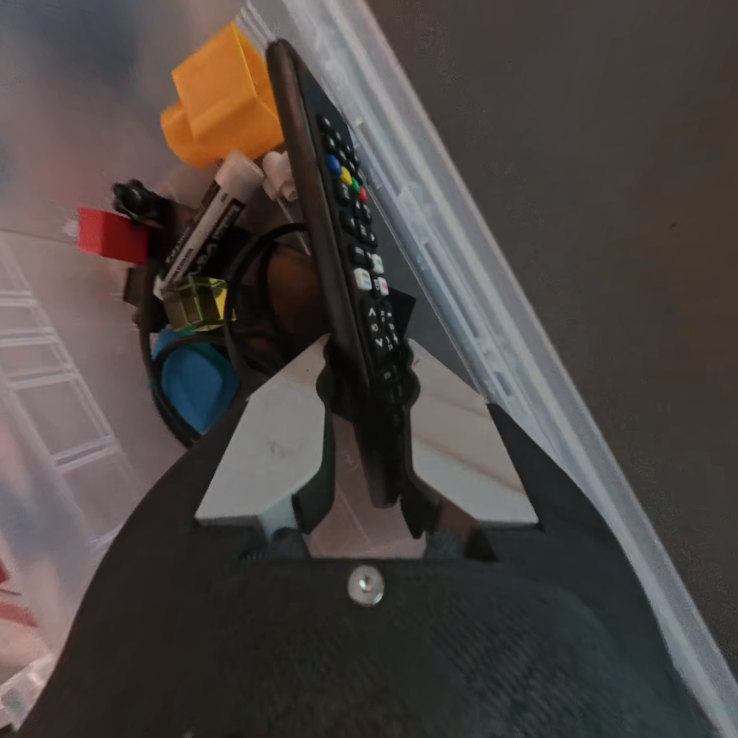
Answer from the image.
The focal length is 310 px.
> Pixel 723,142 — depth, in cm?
About 11.8 centimetres
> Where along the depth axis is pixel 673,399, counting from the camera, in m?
About 0.136 metres
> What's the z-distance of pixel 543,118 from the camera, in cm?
About 13.3 centimetres
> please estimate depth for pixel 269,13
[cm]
About 15.9 centimetres
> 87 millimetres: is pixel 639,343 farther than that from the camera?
Yes
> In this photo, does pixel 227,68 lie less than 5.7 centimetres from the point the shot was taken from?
No
